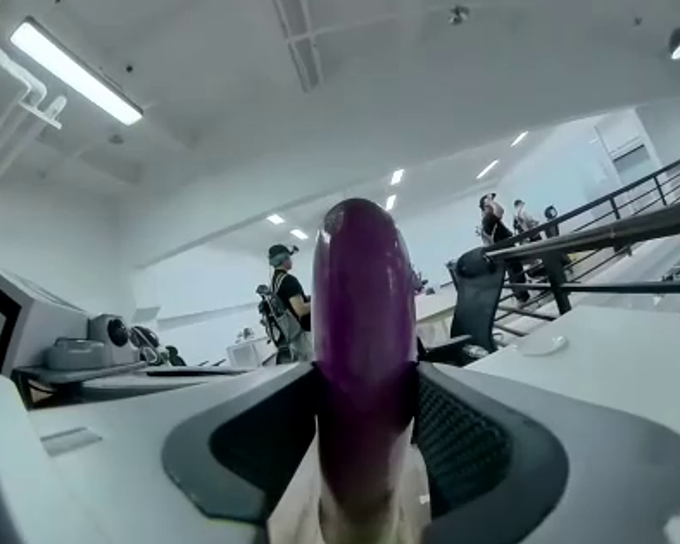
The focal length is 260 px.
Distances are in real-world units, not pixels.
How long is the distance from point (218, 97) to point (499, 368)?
127.30 inches

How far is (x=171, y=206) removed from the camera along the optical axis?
2.81m

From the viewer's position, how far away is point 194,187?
9.105ft

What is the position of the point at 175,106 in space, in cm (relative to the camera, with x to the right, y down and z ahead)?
(-177.7, -165.9, 219.1)

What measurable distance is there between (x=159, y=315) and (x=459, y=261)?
3806 millimetres

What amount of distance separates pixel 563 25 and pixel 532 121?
1.87 metres

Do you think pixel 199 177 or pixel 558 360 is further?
pixel 199 177

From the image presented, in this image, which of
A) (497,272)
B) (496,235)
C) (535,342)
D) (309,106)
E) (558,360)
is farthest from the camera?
(496,235)

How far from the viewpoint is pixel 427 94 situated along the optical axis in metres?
2.44

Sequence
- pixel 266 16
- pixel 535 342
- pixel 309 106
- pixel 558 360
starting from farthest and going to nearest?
pixel 309 106 → pixel 266 16 → pixel 535 342 → pixel 558 360

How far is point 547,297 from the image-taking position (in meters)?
2.79

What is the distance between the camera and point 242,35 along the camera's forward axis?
5.593 feet

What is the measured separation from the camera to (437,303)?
2074 millimetres

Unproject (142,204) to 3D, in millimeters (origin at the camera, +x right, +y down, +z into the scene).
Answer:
(-2503, -769, 2836)

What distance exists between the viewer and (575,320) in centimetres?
66.1

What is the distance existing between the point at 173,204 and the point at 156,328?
5.321 ft

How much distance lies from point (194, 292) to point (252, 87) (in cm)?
335.7

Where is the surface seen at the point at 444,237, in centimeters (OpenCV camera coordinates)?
(261.5, -83.8, 614.4)

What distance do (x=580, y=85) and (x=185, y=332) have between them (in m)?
6.98

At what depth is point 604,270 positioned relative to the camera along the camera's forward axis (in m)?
2.51

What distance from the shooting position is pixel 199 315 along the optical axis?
4283 millimetres

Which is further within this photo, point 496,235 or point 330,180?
point 496,235

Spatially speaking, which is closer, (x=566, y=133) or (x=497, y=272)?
(x=497, y=272)
